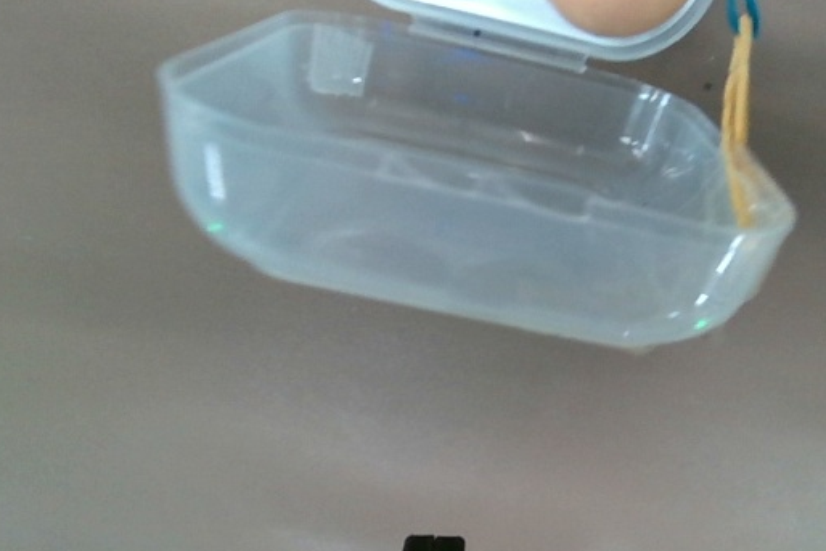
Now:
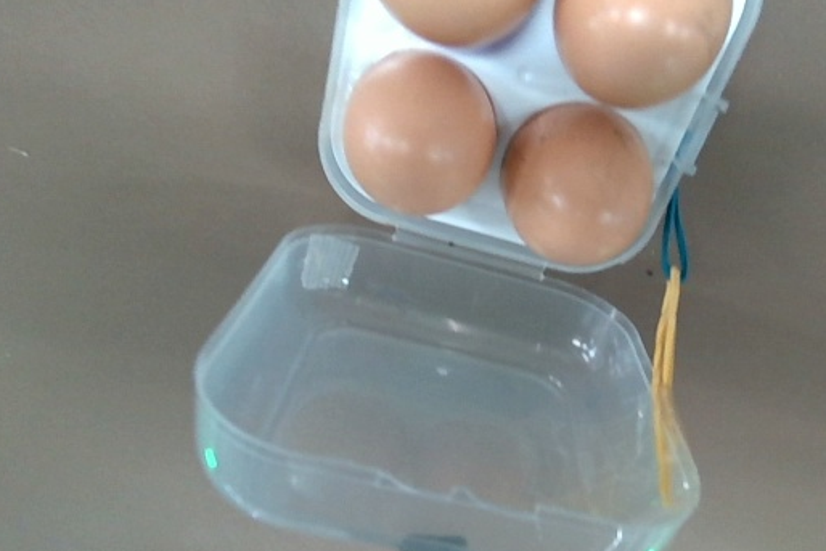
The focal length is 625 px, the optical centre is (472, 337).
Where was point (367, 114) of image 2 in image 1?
out of view
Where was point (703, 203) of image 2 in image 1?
out of view
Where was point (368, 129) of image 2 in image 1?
out of view
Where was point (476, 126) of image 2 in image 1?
out of view
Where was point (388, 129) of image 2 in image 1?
out of view
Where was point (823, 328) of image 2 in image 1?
out of view
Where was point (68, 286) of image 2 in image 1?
[72, 153]
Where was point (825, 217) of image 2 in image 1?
out of view
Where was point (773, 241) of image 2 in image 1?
out of view
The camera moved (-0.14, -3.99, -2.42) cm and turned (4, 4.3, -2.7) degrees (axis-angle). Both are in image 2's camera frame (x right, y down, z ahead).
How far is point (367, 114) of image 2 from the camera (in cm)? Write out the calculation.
Match in image 1: out of view, so can't triangulate
Depth by eye ≈ 16.2 cm
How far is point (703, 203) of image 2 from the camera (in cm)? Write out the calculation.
Match in image 1: out of view, so can't triangulate
Depth by eye ≈ 22.1 cm
